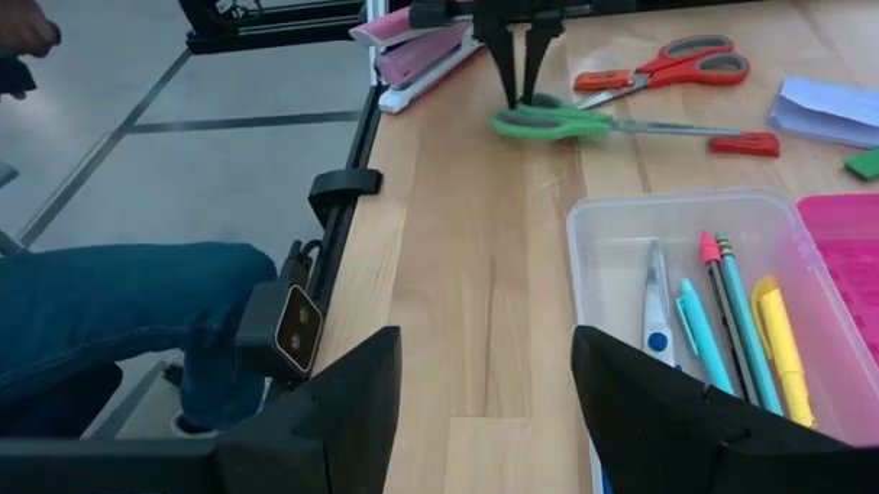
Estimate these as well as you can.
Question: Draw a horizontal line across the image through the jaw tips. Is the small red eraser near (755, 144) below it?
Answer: No.

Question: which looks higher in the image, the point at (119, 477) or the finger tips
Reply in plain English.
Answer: The finger tips are higher in the image.

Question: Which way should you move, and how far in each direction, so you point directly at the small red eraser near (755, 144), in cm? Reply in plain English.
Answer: 23 centimetres to the right and 2 centimetres up to line up with the small red eraser near (755, 144).

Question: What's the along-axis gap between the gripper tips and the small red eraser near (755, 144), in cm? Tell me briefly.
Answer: About 27 centimetres.

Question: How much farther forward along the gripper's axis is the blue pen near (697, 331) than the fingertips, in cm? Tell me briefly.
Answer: Close to 14 centimetres.

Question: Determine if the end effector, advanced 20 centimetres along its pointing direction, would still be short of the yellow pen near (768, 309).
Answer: no

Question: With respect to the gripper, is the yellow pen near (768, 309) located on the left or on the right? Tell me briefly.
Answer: Right.

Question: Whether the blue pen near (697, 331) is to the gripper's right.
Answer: yes

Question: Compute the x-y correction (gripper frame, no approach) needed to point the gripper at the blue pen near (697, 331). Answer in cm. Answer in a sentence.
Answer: The alignment correction needed for the blue pen near (697, 331) in the end effector's frame is 14 centimetres to the right and 8 centimetres down.

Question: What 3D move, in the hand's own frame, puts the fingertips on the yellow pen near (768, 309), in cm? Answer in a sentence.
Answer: In the gripper's frame, the offset from the fingertips to the yellow pen near (768, 309) is 17 centimetres to the right, 6 centimetres down and 14 centimetres forward.

